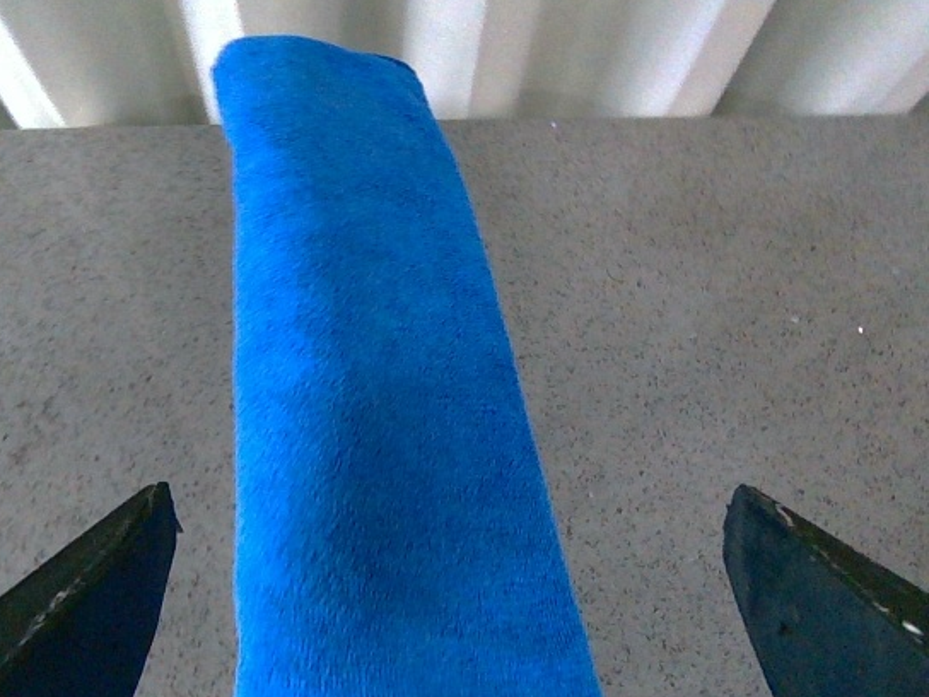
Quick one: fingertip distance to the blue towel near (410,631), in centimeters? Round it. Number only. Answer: 11
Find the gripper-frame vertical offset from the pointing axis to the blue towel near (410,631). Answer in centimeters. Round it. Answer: 9 down
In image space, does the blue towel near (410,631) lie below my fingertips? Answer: yes
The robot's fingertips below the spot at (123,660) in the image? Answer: no
